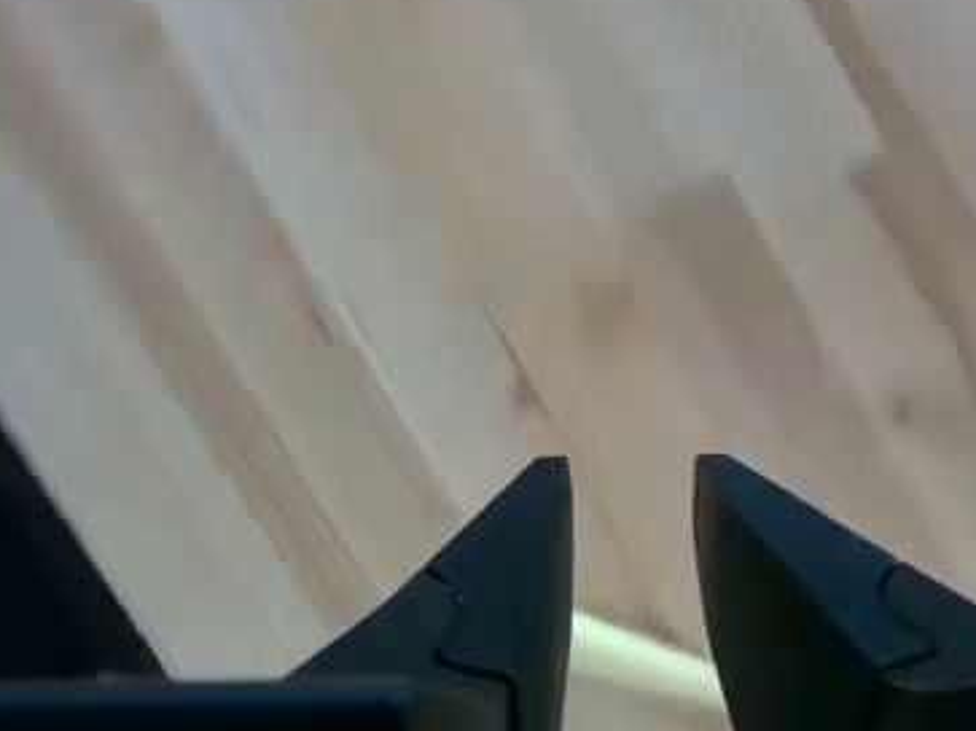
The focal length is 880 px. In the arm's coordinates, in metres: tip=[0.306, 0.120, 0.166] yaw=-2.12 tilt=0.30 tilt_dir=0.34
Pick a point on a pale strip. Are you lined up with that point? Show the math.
Pale strip: at (652, 662)
Where the gripper would land: (732, 323)
Error right in the image ~ -0.023 m
Error up in the image ~ -0.116 m
Image right, in the arm's axes = (cos(yaw), sin(yaw)) = (cos(-2.12), sin(-2.12)) = (-0.522, -0.853)
Image up, in the arm's axes = (-sin(yaw), cos(yaw)) = (0.853, -0.522)
Move = error right * image right + error up * image up = -0.023 * (-0.522, -0.853) + (-0.116) * (0.853, -0.522) = (-0.087, 0.080) m
New position = tip + move = (0.306, 0.120) + (-0.087, 0.080) = (0.219, 0.200) m
Distance to move = sqrt((-0.087)**2 + 0.080**2) = 0.118 m
Lined up (within 0.02 m)? 0.118 >= 0.02, so no
